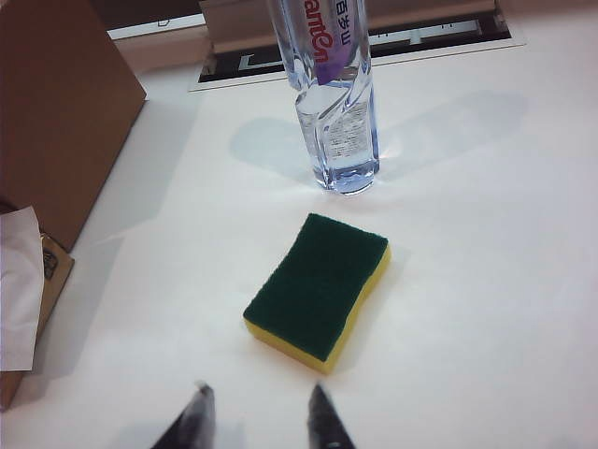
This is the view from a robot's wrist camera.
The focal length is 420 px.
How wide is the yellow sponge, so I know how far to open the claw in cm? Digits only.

6.8

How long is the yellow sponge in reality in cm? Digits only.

10.6

